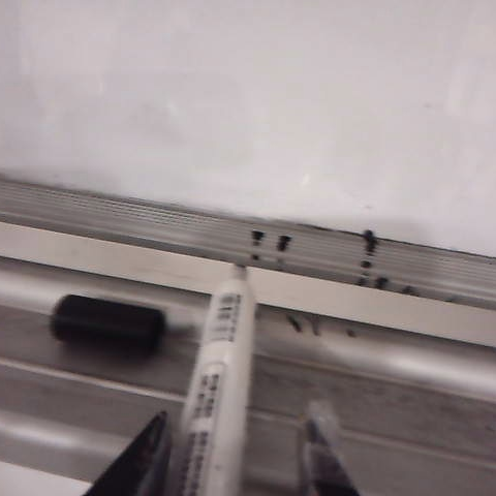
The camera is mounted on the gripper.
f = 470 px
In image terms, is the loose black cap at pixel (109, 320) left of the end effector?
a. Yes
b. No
a

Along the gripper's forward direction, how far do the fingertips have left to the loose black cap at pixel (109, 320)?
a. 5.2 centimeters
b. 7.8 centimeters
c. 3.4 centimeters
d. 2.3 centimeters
a

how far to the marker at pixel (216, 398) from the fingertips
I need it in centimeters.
0.7 centimeters

